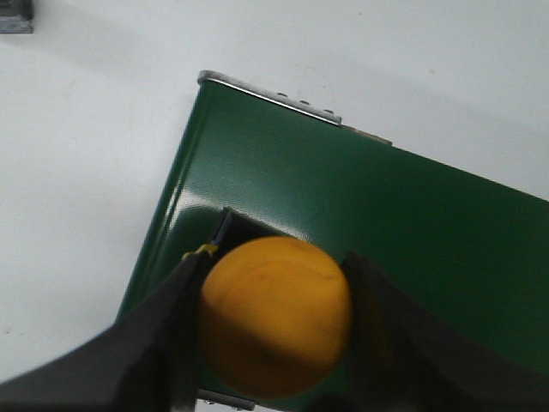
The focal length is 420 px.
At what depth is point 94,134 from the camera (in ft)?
0.90

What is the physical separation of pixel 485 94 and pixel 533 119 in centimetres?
4.5

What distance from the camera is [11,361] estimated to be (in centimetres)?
25.6

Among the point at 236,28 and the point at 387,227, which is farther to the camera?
the point at 236,28

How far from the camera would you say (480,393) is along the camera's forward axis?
6.1cm

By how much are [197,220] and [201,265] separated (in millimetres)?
98

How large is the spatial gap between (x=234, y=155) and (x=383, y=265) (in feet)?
0.33

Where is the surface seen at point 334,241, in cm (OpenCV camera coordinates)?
(3.3, 3.0, 22.9)

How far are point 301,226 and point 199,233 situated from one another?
0.178 ft

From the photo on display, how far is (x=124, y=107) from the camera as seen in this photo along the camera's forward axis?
0.28 meters

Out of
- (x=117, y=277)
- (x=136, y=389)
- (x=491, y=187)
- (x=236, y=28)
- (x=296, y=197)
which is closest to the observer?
(x=136, y=389)

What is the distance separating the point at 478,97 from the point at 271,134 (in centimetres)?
19.4

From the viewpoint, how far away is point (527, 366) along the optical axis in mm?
242

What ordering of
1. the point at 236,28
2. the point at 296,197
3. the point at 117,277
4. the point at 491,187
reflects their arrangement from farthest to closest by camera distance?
the point at 236,28
the point at 117,277
the point at 491,187
the point at 296,197

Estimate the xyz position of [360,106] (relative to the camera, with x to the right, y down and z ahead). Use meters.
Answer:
(0.063, -0.059, 0.310)

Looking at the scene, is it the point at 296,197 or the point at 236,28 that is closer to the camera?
the point at 296,197

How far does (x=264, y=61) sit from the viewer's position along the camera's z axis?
301 millimetres

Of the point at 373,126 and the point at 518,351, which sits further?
the point at 373,126

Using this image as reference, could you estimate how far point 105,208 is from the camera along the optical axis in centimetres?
27.3

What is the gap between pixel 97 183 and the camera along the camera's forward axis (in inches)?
10.75

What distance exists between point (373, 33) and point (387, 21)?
16 mm

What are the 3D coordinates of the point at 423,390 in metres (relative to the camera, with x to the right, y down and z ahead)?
(0.025, 0.035, 0.073)

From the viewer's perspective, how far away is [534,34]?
0.34 metres
